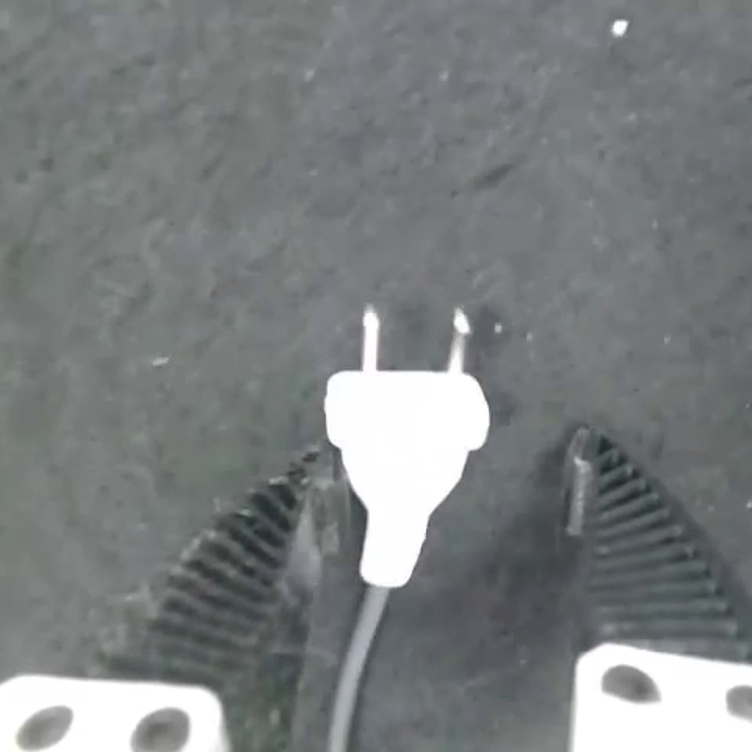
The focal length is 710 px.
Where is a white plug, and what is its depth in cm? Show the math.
Location: (404, 430)
Edges: (342, 456), (487, 423)
Size in pixels = sqrt((487 - 342)**2 + (456 - 423)**2) = 149 px
Physical size ~ 2.4 cm
Depth = focal length * physical size / size in pixels = 710 * 2.4 / 149 = 11.4 cm
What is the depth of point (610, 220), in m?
0.108
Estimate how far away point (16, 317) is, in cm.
10.9
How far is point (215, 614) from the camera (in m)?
0.087
